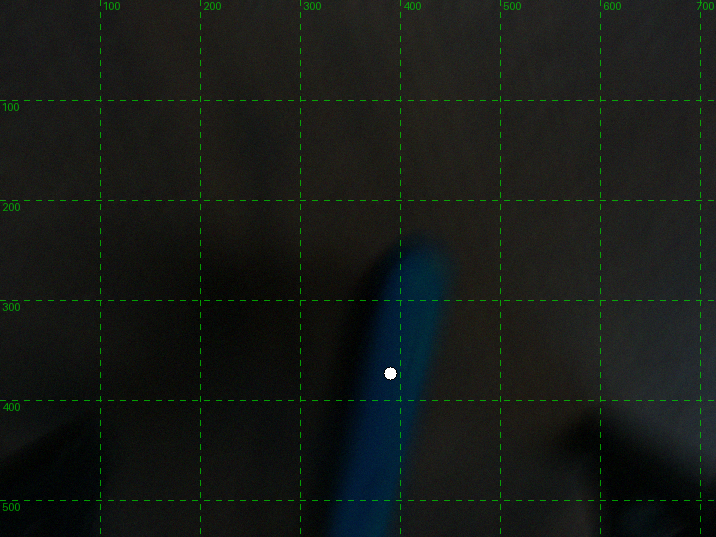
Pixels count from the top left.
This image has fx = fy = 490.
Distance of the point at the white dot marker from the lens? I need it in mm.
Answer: around 82 millimeters
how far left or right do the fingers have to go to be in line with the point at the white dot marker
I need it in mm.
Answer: right 9 millimeters
